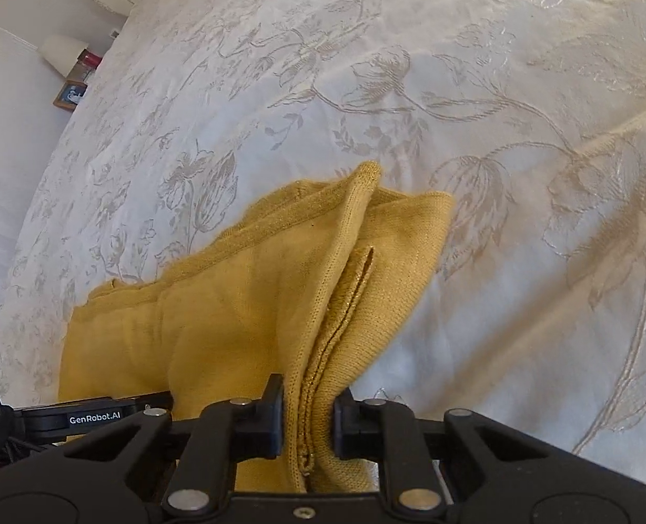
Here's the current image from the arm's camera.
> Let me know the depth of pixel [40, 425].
I'd say 17.8 centimeters.
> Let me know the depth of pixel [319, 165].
I'd say 22.5 centimeters.
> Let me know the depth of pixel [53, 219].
I'd say 70.8 centimeters.
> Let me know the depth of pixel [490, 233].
I'd say 15.0 centimeters.
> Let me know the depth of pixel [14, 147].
I'd say 138.3 centimeters.
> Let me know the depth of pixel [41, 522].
I'd say 3.8 centimeters.
